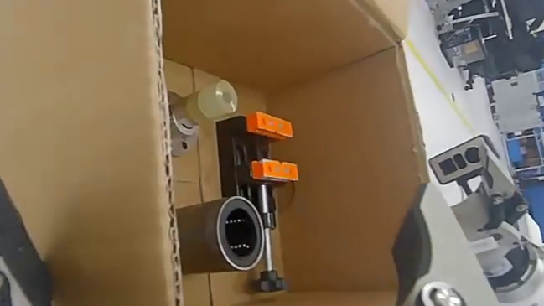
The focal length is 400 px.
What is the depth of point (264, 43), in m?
0.362
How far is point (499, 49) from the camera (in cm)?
504.2
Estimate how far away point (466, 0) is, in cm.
435.8
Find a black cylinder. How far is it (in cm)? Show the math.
Pixel: (219, 235)
Endpoints: (217, 200), (224, 271)
Size in the image = √((224 − 217)² + (271 − 200)²) = 71 px
Physical size ≈ 4.8 cm
Depth = focal length × physical size ÷ size in the image = 400 × 4.8 ÷ 71 = 27.0 cm
